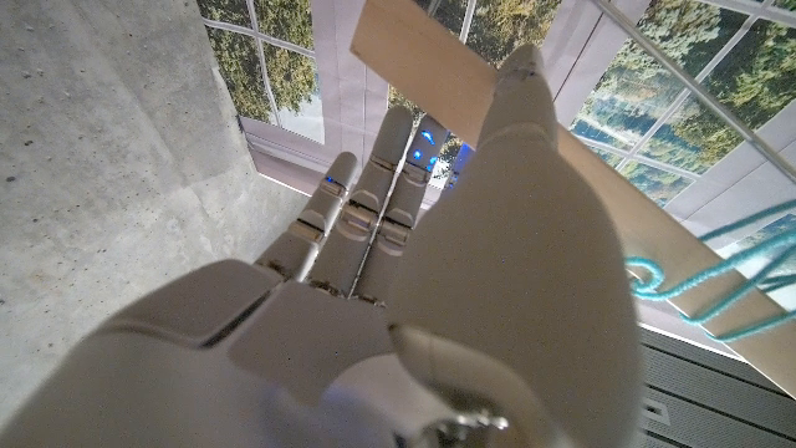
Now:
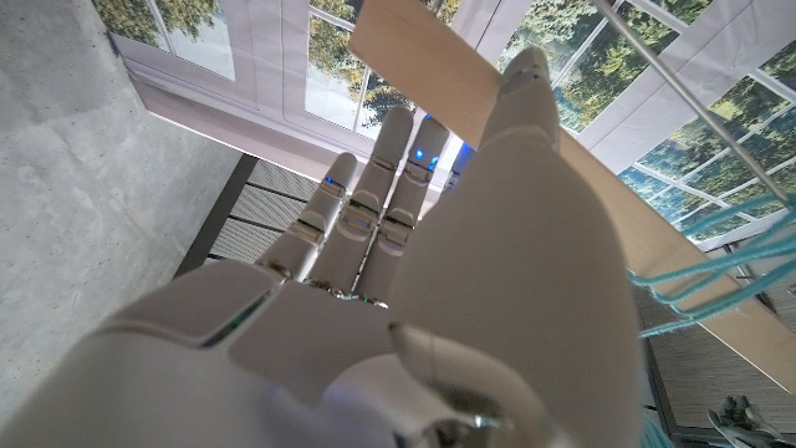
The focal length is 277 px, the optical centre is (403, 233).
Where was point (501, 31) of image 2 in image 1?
[588, 74]
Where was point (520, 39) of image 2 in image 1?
[612, 78]
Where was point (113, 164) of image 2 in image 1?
[229, 216]
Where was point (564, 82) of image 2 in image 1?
[674, 118]
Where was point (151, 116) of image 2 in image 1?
[260, 176]
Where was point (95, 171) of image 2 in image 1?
[216, 221]
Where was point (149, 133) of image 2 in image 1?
[258, 190]
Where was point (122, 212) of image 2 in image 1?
[231, 254]
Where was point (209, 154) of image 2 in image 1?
[300, 206]
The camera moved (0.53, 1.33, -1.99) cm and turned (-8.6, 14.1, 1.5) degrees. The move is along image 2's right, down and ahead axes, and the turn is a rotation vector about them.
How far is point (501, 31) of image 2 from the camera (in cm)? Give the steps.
In image 1: (588, 74)
Lens distortion: small, but non-square pixels can throw off triangulation
Depth by eye ~ 45.5 cm
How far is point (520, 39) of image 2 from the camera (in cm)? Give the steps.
In image 1: (612, 78)
Lens distortion: small, but non-square pixels can throw off triangulation
Depth by eye ~ 46.0 cm
